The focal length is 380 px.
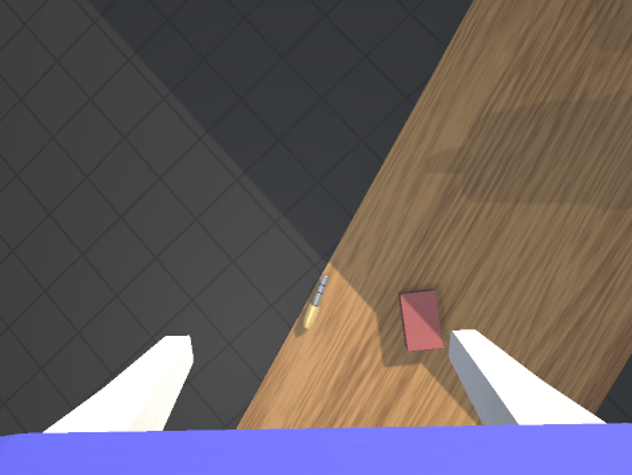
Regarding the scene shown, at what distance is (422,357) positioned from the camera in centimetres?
34.2

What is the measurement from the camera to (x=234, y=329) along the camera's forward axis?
1.195 feet

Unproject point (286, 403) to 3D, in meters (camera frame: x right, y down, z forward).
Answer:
(-0.028, 0.158, 0.354)

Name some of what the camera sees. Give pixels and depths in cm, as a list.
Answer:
- block (420,320): 32.6 cm
- plug (314,307): 34.3 cm

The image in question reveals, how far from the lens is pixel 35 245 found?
39.1 cm

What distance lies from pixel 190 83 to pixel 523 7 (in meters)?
0.319

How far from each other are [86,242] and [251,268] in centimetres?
17.7

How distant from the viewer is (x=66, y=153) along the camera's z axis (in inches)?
15.40

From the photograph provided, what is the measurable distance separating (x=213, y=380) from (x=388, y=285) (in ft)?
0.636

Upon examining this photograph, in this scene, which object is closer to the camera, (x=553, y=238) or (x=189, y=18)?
(x=553, y=238)

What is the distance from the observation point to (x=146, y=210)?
0.379 meters

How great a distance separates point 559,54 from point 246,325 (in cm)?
37.8

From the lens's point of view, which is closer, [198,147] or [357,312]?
[357,312]

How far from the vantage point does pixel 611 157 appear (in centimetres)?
33.0

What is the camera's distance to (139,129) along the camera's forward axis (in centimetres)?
38.3

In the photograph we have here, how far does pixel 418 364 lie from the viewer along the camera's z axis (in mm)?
342

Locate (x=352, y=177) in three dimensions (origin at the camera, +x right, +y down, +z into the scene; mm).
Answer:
(34, -57, 357)
